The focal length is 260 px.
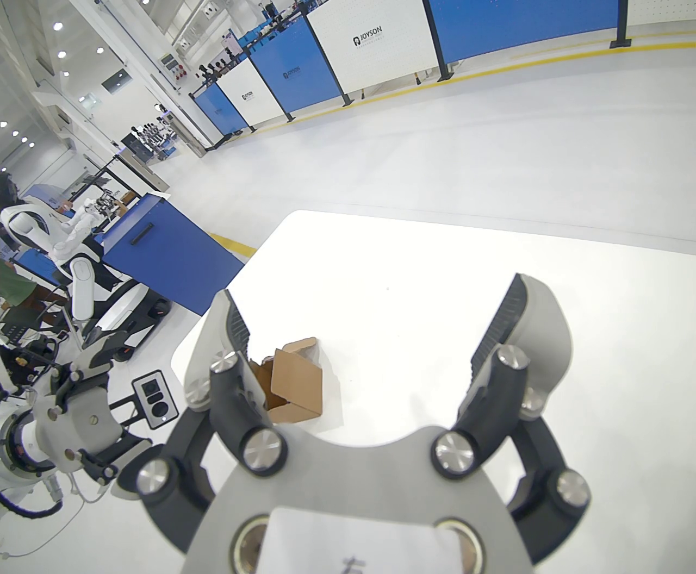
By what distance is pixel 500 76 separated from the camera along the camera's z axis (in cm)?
235.6

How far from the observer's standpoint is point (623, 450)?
26.3cm

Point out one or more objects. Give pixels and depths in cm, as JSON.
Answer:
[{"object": "pale floor", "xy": [435, 153], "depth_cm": 203.2}]

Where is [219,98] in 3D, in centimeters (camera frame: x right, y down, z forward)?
(-298.5, -374.3, 517.0)

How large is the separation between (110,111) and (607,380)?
836.0 cm

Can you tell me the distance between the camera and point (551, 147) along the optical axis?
1.539 metres

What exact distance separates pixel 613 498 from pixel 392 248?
491 millimetres

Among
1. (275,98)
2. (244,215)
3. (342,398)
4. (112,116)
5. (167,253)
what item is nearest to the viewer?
(342,398)

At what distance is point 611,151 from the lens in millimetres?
1333

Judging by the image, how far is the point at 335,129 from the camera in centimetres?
337.2

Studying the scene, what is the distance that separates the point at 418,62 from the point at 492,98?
1.244 meters

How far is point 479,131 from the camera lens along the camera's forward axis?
1957mm

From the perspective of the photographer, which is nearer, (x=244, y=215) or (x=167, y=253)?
(x=167, y=253)

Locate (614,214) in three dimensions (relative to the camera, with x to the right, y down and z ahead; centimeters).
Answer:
(112.7, -28.0, 113.8)

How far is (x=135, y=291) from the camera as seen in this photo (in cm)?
219.2

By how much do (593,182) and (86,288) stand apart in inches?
146.20

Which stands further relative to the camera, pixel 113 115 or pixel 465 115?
pixel 113 115

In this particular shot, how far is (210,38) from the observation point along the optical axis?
465.3 centimetres
